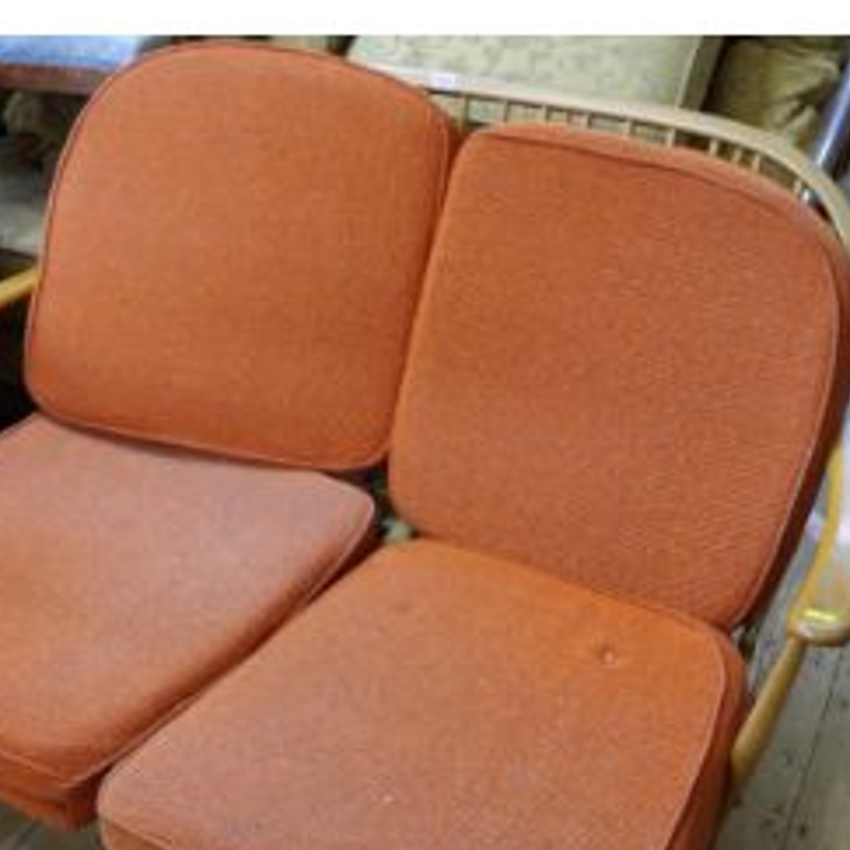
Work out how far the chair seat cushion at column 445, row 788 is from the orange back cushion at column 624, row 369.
Approximately 0.43 m.

